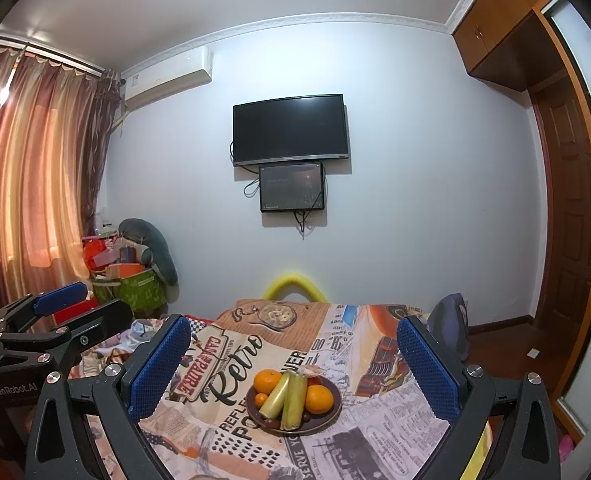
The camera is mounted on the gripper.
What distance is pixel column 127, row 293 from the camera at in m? 1.31 metres
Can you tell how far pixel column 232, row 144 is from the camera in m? 1.49 metres
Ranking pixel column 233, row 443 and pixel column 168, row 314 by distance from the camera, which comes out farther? pixel column 168, row 314
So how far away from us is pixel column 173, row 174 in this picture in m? 1.65 metres
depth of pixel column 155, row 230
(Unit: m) 1.59 metres
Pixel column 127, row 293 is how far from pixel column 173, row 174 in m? 0.92 metres
